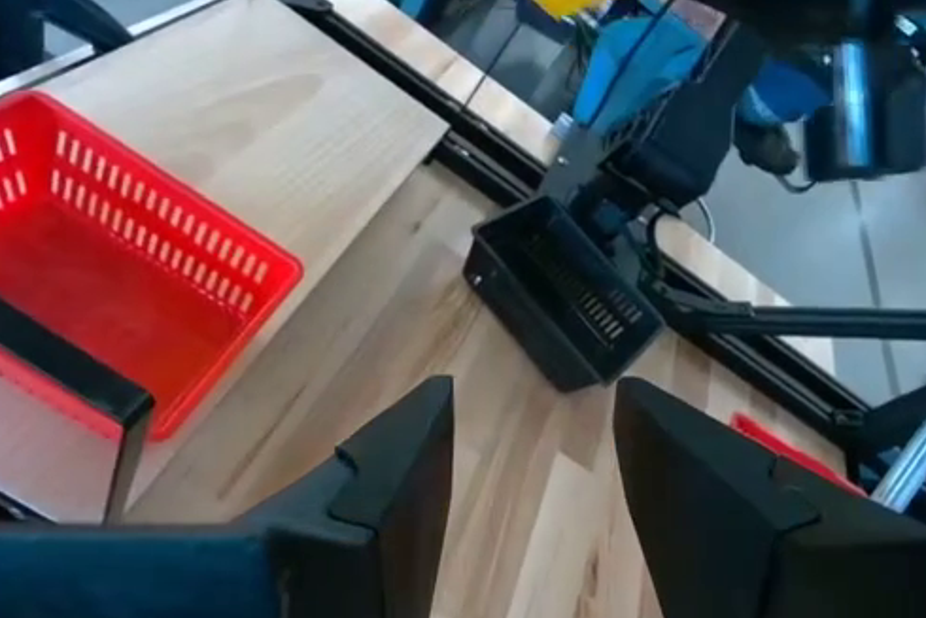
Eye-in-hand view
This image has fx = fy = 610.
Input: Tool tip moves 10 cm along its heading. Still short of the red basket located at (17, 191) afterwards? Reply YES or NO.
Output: YES
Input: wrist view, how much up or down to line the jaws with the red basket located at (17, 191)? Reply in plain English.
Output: Nudge it 0.1 cm up.
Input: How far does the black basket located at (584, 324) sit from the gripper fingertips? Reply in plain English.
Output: Around 42.8 cm to the black basket located at (584, 324).
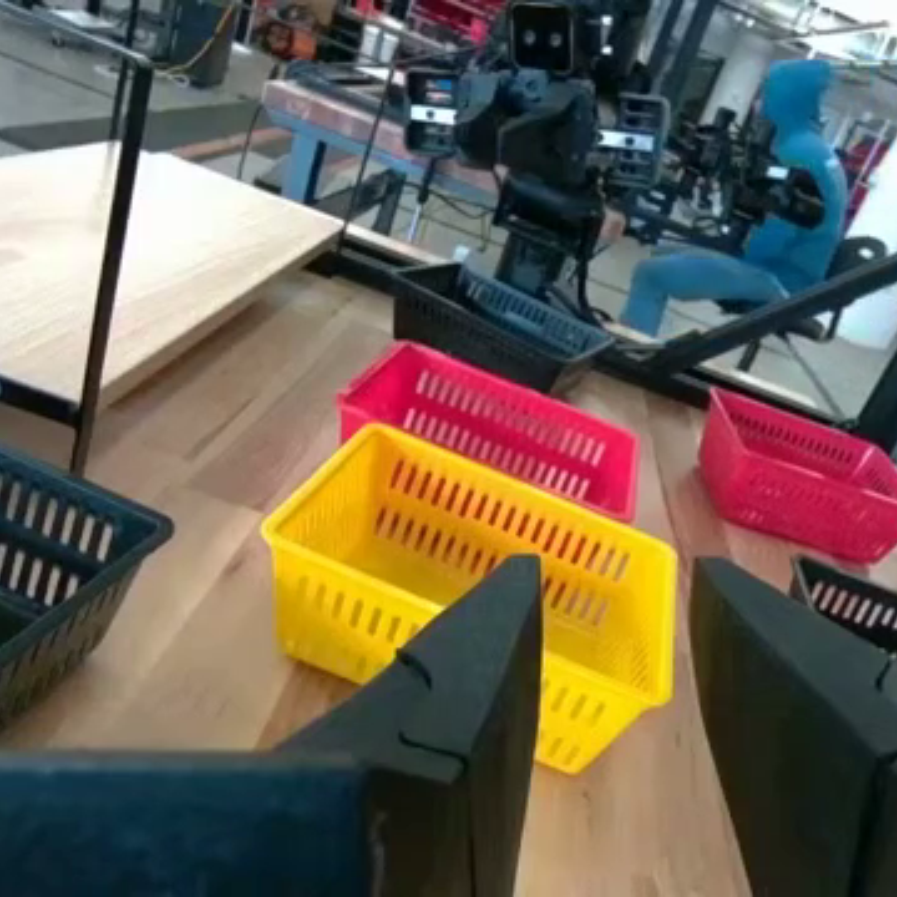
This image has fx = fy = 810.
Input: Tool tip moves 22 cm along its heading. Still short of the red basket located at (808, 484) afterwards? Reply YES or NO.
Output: YES
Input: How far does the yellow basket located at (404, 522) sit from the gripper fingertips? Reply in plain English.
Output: Around 28.5 cm to the yellow basket located at (404, 522).
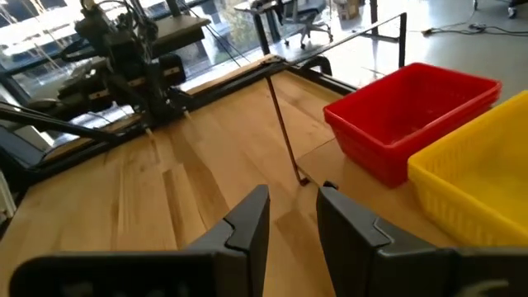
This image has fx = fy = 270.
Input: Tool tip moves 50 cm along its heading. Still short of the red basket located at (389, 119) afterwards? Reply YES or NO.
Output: NO
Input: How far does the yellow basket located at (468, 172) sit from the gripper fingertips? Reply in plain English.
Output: Around 25.3 cm to the yellow basket located at (468, 172).
